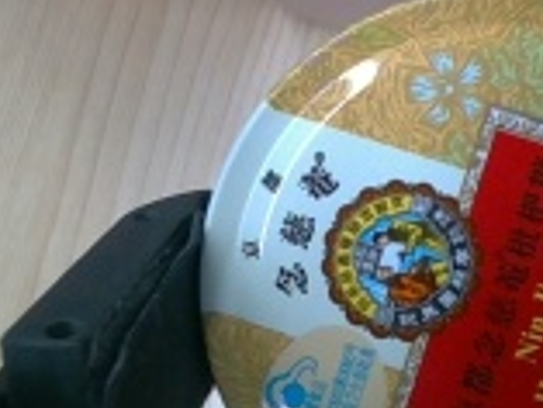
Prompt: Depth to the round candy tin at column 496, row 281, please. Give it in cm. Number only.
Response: 8.0

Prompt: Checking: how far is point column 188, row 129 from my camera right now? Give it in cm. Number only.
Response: 28.6

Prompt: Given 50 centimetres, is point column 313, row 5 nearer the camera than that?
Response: yes

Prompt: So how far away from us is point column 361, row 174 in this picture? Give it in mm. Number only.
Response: 83

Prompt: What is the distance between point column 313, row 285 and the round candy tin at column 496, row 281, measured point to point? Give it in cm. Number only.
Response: 2.1

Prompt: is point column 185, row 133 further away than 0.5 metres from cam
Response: no

